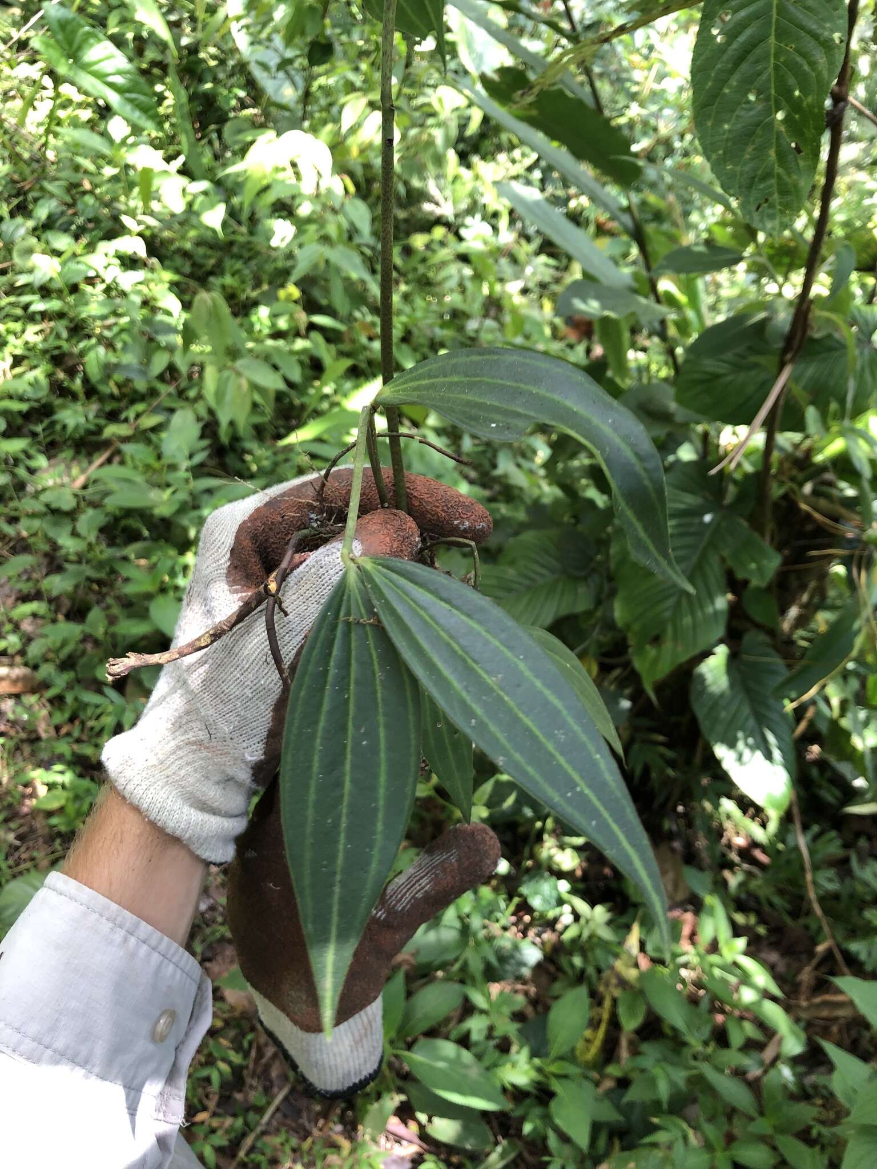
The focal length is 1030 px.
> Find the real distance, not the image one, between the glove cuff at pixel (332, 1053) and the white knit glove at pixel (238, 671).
175 millimetres
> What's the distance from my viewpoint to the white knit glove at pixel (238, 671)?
339 millimetres
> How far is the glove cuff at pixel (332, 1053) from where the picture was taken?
410 millimetres
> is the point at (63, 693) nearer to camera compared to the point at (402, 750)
no
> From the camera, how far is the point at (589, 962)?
548 millimetres
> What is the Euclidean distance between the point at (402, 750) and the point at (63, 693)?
402 millimetres
